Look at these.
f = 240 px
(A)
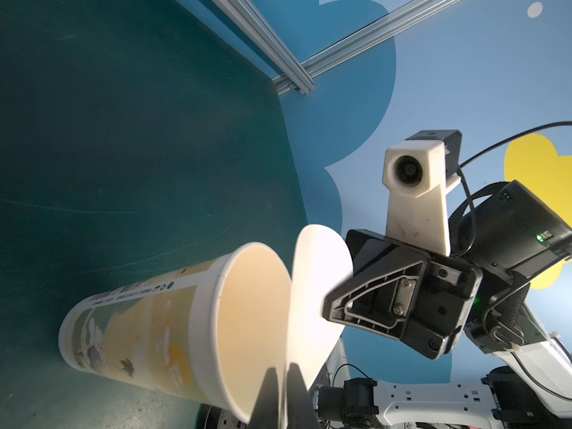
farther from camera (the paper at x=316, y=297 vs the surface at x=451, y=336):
the surface at x=451, y=336
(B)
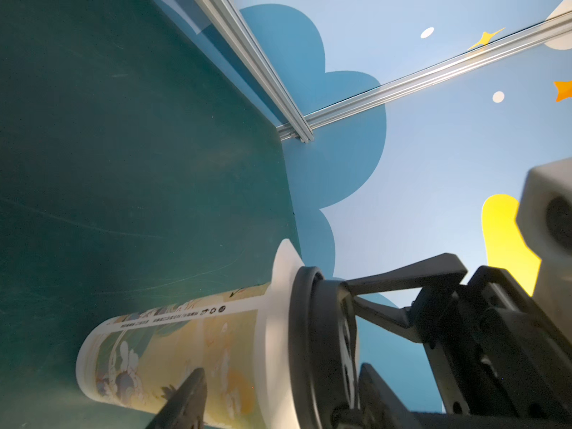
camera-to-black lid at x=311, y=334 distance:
4.2 inches
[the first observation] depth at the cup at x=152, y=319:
4.8 inches
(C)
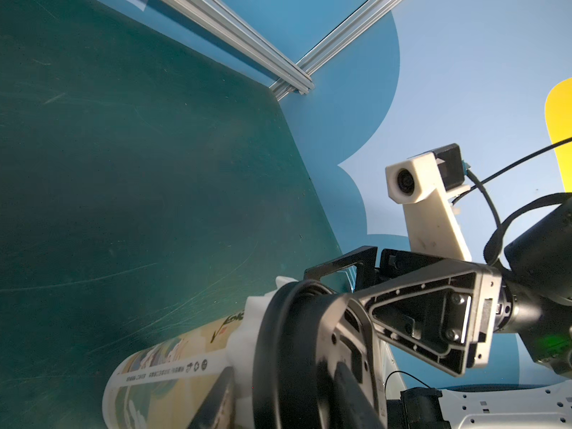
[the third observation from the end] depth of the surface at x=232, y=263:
4.5 inches
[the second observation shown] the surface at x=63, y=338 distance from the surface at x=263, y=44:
18.8 inches
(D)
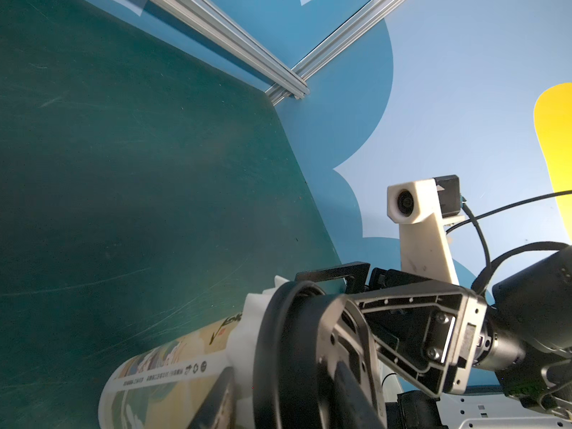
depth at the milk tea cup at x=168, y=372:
4.6 inches
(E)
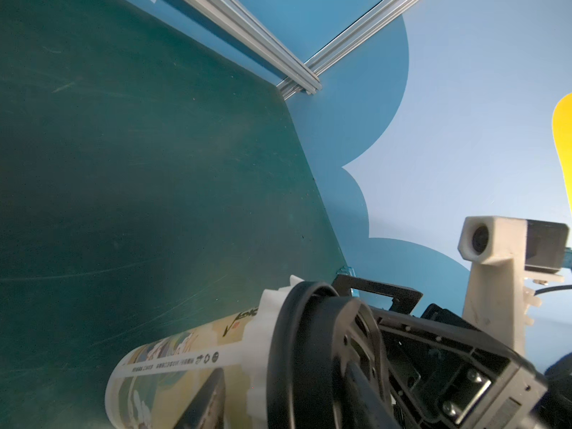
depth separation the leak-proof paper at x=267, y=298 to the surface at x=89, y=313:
2.1 inches
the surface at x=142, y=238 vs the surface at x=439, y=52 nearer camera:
the surface at x=142, y=238
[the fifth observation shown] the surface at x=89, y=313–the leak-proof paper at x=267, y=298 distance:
5.6 inches
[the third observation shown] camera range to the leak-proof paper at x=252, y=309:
4.1 inches
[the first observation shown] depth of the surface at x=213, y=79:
16.4 inches
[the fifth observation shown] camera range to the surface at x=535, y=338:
20.5 inches
